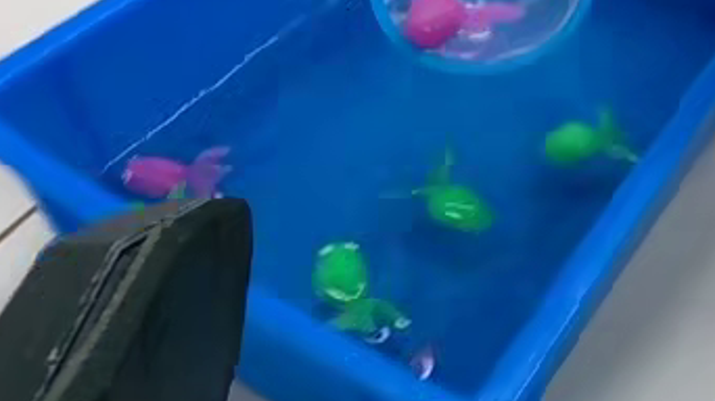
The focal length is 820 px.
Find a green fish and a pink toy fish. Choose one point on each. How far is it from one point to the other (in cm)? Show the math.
Green fish: at (578, 140), depth ~ 31.2 cm
Pink toy fish: at (151, 176), depth ~ 29.1 cm
Gap across the image ~ 15.5 cm
Depth gap = 31.2 - 29.1 = 2.1 cm
Straight-line distance = sqrt(gap across the image**2 + depth gap**2) = sqrt(15.5**2 + 2.1**2) = 15.6 cm
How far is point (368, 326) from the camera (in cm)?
27.0
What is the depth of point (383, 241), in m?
0.290
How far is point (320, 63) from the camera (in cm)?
34.3
